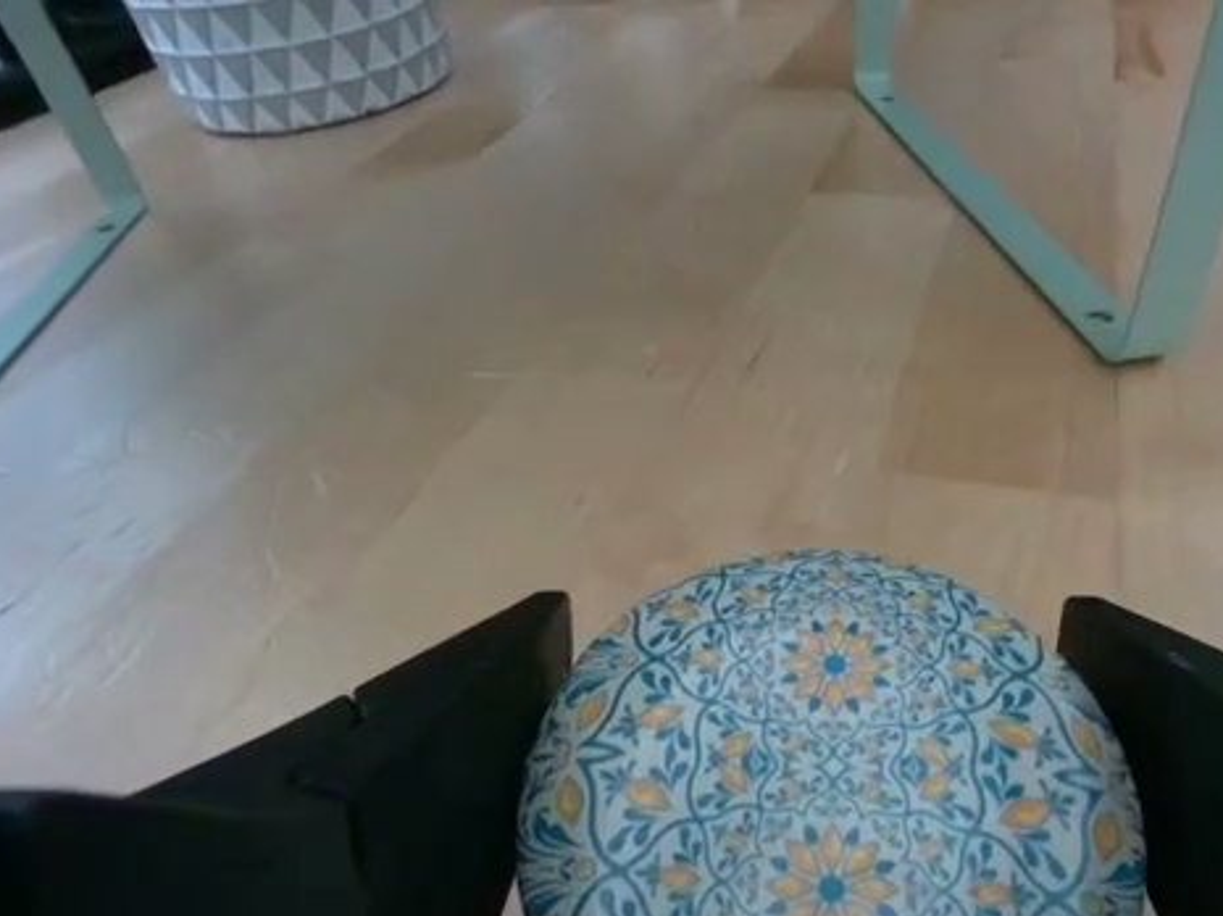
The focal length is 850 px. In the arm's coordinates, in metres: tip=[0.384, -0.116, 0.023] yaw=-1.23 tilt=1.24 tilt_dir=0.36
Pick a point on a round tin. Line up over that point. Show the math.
Round tin: at (835, 738)
Going straight down, the gripper lands at: (810, 759)
Gap right in the picture ≈ -0.001 m
Gap up in the picture ≈ -0.028 m, ignoring height (the point only appears above the landing spot because of the viewpoint)
Picture right, in the arm's axes = (cos(yaw), sin(yaw)) = (cos(-1.23), sin(-1.23)) = (0.334, -0.942)
Picture up, in the arm's axes = (-sin(yaw), cos(yaw)) = (0.942, 0.334)
Move = gap right × picture right + gap up × picture up = -0.001 × (0.334, -0.942) + (-0.028) × (0.942, 0.334) = (-0.027, -0.008) m
New position = tip + move = (0.384, -0.116) + (-0.027, -0.008) = (0.357, -0.124) m
Length of the move = √((-0.027)² + (-0.008)²) = 0.028 m
Lined up before moving (within 0.02 m)? 0.028 ≥ 0.02, so no
